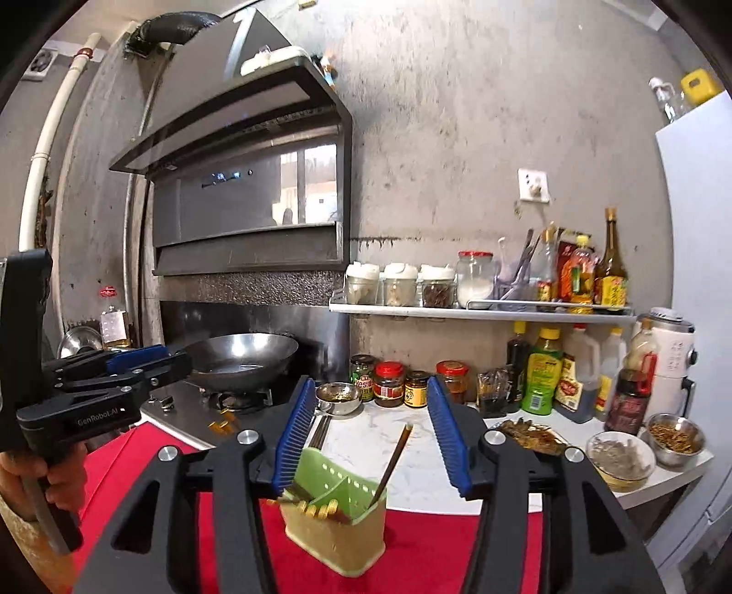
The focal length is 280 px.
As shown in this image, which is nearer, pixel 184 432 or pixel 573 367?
pixel 184 432

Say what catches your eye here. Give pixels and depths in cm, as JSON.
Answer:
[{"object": "red cloth", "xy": [412, 539], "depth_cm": 31.1}, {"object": "green utensil holder", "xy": [336, 526], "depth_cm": 22.9}]

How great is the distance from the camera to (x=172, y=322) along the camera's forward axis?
40.94 inches

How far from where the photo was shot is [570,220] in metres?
0.605

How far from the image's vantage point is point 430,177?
2.273 feet

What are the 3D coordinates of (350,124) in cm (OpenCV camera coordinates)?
(-5.3, -54.2, 68.3)

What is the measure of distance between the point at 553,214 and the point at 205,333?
1.263 m

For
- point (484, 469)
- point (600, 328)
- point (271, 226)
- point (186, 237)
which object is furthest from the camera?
point (186, 237)

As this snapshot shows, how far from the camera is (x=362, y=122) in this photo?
0.706 meters

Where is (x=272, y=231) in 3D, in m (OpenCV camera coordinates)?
(-0.293, -0.247, 0.800)

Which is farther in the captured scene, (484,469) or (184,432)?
(184,432)

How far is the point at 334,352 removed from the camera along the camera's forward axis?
0.844 meters

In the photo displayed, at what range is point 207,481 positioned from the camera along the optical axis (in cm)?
6.2

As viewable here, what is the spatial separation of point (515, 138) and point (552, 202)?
21.0 cm

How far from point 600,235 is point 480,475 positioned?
85.9cm

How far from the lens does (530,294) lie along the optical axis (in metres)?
0.592

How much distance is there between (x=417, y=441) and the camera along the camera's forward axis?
1.929 feet

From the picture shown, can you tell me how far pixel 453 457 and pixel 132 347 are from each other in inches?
60.19
